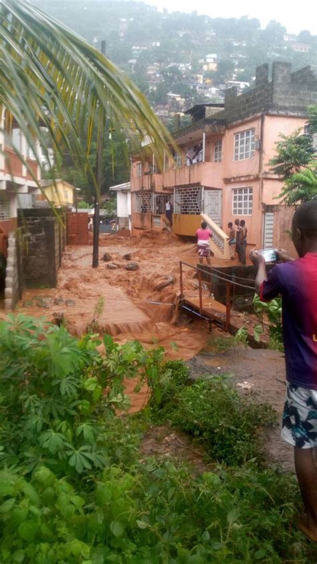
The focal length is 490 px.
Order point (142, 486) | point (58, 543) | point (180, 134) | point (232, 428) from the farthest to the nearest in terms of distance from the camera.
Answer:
point (180, 134) > point (232, 428) > point (142, 486) > point (58, 543)

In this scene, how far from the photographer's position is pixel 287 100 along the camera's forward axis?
1656 centimetres

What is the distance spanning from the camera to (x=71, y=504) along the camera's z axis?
6.14 feet

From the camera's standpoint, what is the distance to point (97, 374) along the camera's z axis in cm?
296

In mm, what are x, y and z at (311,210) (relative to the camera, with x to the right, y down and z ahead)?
(676, -315, 2143)

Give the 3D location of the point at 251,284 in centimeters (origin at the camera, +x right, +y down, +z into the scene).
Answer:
(224, 5, 1167)

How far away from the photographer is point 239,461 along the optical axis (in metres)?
3.11

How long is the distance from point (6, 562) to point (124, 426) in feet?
4.34

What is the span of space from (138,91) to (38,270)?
8518mm

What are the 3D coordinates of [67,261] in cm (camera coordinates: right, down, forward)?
(-328, -74, 1747)

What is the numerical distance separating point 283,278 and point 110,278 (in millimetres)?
13566

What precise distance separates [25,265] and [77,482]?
8.58 metres

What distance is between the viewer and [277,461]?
9.62 ft

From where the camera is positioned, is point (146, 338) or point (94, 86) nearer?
point (94, 86)

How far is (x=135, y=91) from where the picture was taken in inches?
99.2

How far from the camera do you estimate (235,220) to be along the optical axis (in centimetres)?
1689

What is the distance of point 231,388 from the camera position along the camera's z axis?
12.8 feet

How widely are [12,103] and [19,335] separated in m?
1.21

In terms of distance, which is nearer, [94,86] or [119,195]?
[94,86]

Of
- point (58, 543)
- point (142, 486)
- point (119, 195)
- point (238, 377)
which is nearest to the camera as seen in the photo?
point (58, 543)

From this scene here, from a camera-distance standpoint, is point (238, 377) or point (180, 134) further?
point (180, 134)

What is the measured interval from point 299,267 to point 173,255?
701 inches

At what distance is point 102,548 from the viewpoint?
1816mm
